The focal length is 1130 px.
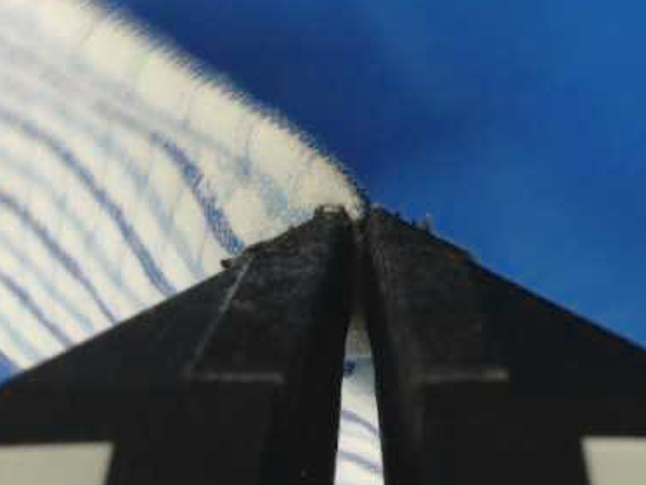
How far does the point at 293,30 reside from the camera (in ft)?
1.113

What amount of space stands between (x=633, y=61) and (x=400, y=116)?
73 mm

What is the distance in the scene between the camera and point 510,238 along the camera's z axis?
327 millimetres

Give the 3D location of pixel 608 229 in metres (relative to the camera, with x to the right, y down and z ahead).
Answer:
(0.084, -0.004, 0.327)

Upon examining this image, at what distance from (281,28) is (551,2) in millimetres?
83

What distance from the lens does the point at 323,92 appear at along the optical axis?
1.099 ft

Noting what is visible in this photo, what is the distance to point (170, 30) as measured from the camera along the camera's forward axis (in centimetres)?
33.9

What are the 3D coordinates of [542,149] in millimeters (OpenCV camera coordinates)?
(65, -27, 331)

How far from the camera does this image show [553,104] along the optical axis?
1.096 ft

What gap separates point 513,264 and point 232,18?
0.112 metres

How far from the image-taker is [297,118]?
33.3 cm

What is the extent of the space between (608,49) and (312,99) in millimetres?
91

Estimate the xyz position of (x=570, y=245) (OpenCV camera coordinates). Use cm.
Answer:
(7.2, 0.1, 32.6)

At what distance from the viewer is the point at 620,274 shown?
325 millimetres

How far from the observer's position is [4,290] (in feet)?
1.001

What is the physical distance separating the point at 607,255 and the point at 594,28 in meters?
0.070

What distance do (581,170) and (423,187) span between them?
1.86 inches

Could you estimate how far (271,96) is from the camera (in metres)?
0.335
